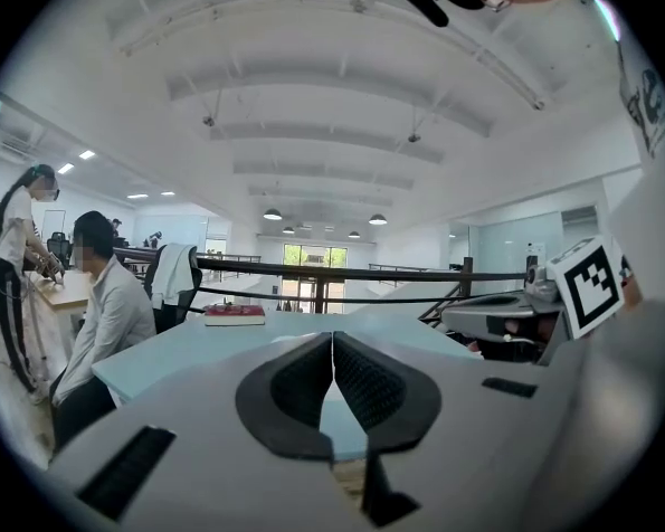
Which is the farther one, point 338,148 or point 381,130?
point 338,148

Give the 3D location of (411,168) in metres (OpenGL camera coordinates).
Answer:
(2.227, 2.704, -3.980)

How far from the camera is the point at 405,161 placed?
12.283ft

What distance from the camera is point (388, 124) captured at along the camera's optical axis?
2630mm

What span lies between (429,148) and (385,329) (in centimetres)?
430.4

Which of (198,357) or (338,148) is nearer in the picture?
(198,357)

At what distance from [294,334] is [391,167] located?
16.104 ft

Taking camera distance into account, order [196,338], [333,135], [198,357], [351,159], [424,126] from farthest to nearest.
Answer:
[351,159]
[333,135]
[424,126]
[196,338]
[198,357]

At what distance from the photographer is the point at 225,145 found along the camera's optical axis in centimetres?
317.0

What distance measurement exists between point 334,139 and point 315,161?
1165mm

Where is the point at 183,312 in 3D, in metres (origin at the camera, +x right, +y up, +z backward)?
(-0.887, -0.294, -0.804)

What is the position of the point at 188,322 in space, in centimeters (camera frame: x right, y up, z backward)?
(-64.1, -26.4, -60.2)

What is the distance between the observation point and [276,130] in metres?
2.862

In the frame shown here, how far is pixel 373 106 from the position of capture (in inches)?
87.03

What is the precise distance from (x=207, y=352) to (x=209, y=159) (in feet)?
14.856

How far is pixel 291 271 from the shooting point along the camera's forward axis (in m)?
1.141

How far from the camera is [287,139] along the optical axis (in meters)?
3.068

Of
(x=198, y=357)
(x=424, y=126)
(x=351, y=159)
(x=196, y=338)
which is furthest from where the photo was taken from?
(x=351, y=159)

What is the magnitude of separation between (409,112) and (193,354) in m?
3.990

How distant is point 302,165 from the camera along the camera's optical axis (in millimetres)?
4356

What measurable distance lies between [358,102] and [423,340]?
11.483 feet

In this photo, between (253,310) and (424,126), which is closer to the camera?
(253,310)

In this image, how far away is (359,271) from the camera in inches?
47.63
